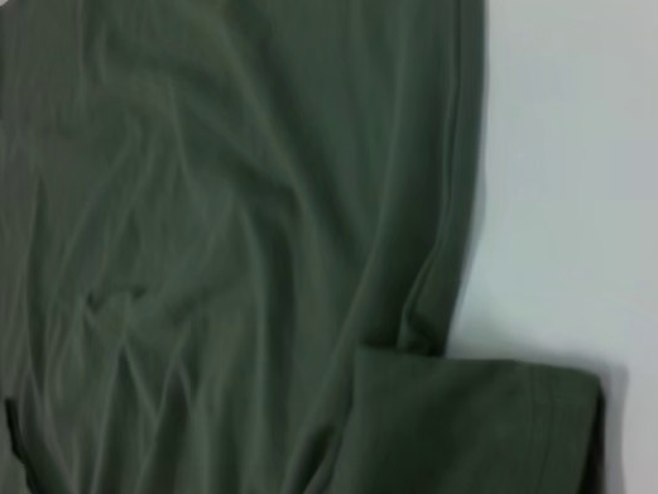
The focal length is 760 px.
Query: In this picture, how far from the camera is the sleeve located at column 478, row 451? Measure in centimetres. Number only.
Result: 23.6
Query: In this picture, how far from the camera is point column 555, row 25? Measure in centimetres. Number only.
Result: 24.9
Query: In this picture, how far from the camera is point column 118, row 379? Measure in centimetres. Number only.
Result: 41.2
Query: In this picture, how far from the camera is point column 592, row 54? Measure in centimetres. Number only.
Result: 23.7
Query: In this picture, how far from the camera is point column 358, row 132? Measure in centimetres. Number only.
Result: 30.6
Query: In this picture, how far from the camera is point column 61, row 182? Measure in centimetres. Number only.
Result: 53.0
